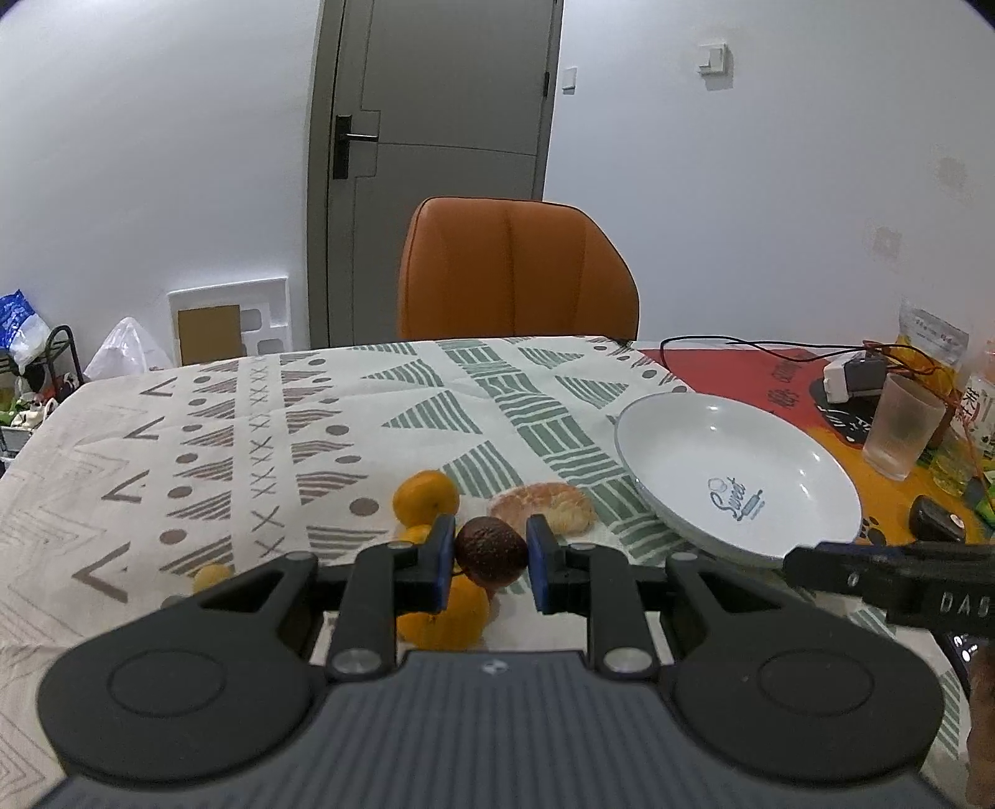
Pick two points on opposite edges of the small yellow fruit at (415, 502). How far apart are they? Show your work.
Actual size ≈ 3.8 cm
Opposite edges: (395, 512), (454, 485)
Size in the image = √((454 - 395)² + (512 - 485)²) = 65 px
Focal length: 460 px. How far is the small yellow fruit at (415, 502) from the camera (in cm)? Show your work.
Distance from the camera = focal length × actual size / size in the image = 460 × 3.8 / 65 = 26.9 cm
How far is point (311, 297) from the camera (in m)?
1.54
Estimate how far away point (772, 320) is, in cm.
85.1
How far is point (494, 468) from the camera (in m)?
0.32
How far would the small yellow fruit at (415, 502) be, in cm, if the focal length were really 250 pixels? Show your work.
Distance from the camera = focal length × actual size / size in the image = 250 × 3.8 / 65 = 14.6 cm
